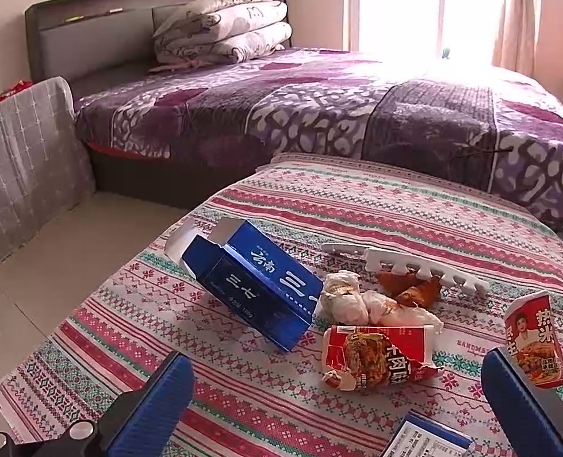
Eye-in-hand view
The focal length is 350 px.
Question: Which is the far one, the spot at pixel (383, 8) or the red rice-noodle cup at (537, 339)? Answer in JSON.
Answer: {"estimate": "spot at pixel (383, 8)"}

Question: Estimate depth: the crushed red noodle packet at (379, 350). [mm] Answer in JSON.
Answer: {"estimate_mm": 260}

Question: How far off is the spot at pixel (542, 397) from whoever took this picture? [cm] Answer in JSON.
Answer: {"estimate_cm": 6.6}

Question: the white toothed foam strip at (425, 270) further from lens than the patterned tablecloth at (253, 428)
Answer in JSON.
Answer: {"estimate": true}

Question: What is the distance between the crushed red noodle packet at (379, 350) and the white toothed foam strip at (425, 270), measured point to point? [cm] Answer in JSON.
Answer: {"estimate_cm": 13.0}

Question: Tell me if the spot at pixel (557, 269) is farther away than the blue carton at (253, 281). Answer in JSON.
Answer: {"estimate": true}

